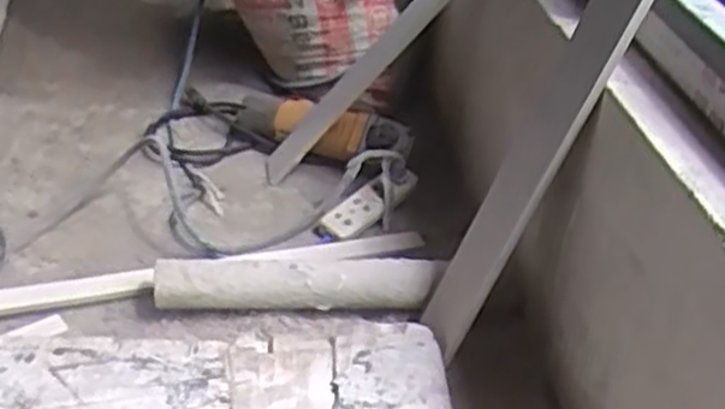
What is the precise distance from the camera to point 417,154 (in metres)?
1.08

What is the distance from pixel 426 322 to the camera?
81.9 centimetres

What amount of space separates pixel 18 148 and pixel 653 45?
772 millimetres

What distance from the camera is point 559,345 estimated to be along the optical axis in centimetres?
78.4

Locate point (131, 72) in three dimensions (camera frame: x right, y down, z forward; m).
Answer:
(-0.329, -0.187, 1.256)

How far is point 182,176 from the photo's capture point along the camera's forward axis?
1063 mm

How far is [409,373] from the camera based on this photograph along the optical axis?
78.2 centimetres

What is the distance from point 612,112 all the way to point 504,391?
0.986ft

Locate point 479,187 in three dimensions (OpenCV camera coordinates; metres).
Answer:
(0.137, -0.020, 1.037)

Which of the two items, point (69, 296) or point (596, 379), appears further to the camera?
point (69, 296)

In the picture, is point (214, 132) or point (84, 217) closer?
point (84, 217)

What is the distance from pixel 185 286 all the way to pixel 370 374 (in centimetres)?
20.5

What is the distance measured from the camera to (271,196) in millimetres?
1076

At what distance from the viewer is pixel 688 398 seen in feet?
1.94

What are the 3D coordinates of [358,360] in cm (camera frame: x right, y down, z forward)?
(-0.3, 14.2, 79.4)

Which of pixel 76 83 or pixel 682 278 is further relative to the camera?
pixel 76 83

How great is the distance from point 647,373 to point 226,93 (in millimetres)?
749

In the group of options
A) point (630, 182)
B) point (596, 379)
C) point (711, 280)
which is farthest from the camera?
point (596, 379)

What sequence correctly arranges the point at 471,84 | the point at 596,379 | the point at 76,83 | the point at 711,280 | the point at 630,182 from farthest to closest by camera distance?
the point at 76,83
the point at 471,84
the point at 596,379
the point at 630,182
the point at 711,280

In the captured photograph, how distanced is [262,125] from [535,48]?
0.42 meters

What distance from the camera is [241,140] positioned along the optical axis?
113.7 centimetres

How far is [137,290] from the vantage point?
34.91 inches

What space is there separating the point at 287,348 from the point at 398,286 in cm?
12.9
